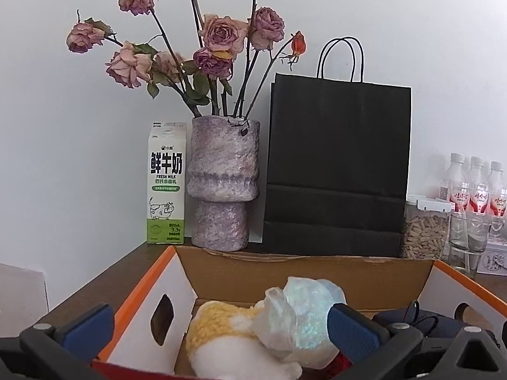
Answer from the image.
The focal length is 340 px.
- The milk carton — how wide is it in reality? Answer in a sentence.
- The width of the milk carton is 69 mm.
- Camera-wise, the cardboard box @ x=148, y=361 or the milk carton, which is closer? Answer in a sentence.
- Checking the cardboard box @ x=148, y=361 against the milk carton, the one with less depth is the cardboard box.
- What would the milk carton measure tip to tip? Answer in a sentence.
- From one end to the other, the milk carton is roughly 232 mm.
